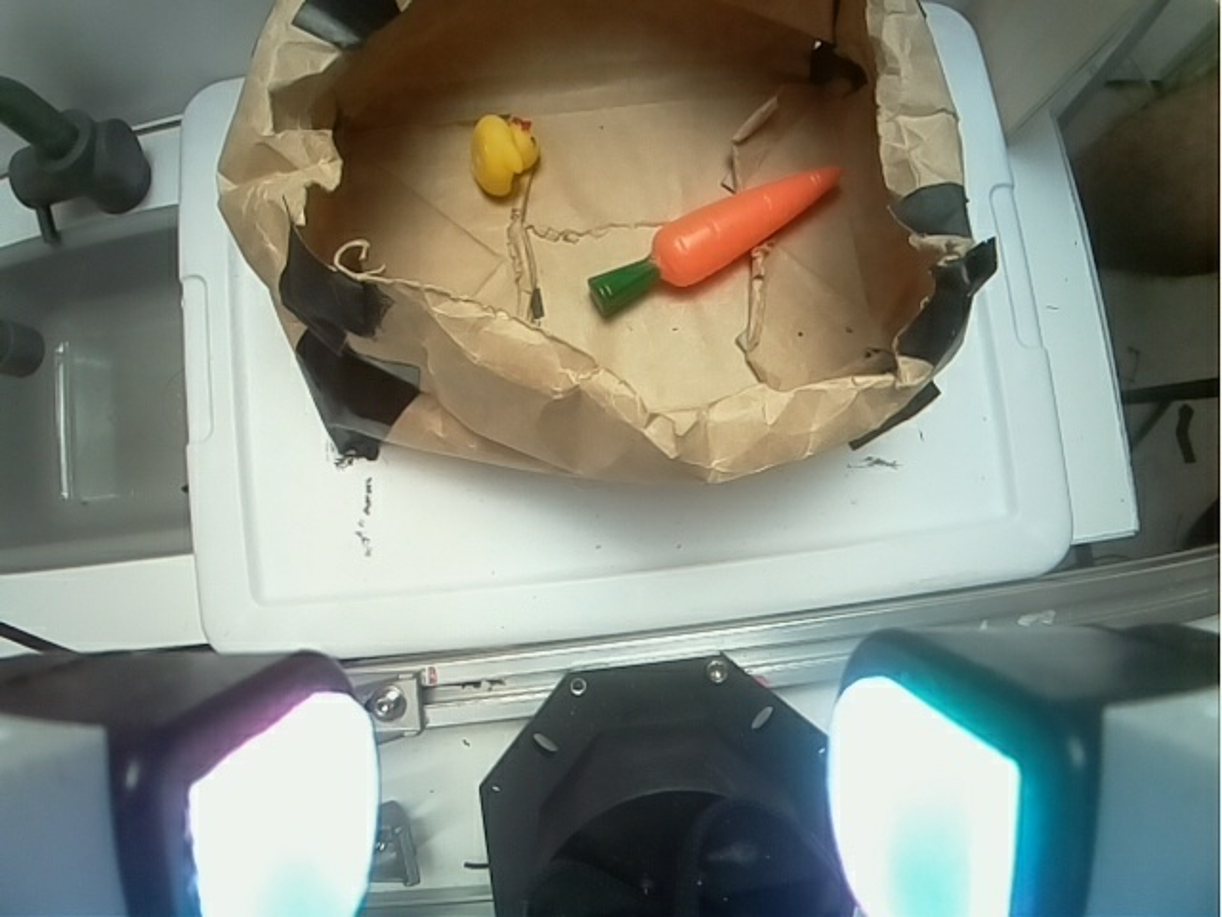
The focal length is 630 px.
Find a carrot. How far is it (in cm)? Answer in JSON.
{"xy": [736, 232], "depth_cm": 27.5}
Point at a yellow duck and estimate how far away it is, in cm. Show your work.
Pixel: (505, 153)
Opposite edges: (505, 117), (505, 197)
Size in pixels = 197 - 117 = 80 px
True size: about 3.4 cm
Depth = focal length * true size / size in pixels = 630 * 3.4 / 80 = 26.8 cm
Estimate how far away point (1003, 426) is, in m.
0.283
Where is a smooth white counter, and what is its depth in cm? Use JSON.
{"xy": [573, 543], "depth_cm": 28.3}
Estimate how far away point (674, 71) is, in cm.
29.5
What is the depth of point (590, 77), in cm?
29.5
